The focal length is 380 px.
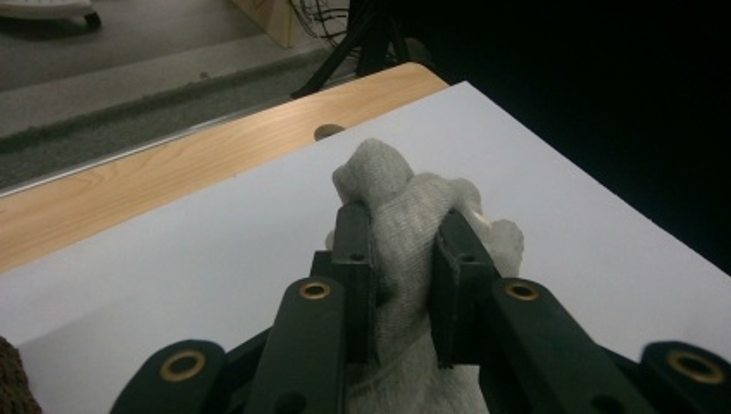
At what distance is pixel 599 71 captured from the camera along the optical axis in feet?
3.192

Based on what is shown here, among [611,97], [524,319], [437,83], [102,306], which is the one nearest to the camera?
[524,319]

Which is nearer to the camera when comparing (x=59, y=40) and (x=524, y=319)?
(x=524, y=319)

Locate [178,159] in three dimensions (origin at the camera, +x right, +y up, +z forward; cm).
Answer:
(-21.0, 5.4, 41.9)

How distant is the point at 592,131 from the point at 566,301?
2.805 ft

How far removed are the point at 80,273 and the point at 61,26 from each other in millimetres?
1714

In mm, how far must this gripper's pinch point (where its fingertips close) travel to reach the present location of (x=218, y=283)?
254

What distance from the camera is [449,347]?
0.080 m

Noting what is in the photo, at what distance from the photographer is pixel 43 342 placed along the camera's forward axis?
270 mm

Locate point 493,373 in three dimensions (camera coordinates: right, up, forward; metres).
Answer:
(0.024, -0.031, 0.070)

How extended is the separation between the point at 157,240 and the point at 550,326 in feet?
1.143

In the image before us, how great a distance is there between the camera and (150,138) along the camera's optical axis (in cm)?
123.0

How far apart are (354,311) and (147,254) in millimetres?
309

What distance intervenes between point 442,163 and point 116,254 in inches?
14.03

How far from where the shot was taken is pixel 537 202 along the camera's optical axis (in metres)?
0.456

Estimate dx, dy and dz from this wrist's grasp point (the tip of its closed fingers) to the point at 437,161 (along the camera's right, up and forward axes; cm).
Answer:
(8.0, 6.5, 35.5)

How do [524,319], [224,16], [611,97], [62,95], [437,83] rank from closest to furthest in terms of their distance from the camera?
[524,319], [437,83], [611,97], [62,95], [224,16]

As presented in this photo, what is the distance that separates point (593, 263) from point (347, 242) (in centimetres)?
42.2

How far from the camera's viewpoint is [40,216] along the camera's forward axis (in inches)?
13.69

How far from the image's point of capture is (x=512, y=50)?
1158 millimetres

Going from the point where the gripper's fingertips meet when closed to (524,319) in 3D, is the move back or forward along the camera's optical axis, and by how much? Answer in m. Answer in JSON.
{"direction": "back", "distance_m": 0.051}

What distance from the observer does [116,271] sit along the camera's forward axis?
310mm

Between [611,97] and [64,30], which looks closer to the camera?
[611,97]

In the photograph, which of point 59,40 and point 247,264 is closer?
point 247,264

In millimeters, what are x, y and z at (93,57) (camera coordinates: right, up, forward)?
(-1032, 569, 1410)

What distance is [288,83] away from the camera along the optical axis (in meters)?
1.534

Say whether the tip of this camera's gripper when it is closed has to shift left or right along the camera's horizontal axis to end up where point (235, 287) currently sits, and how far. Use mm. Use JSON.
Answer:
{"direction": "left", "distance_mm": 122}
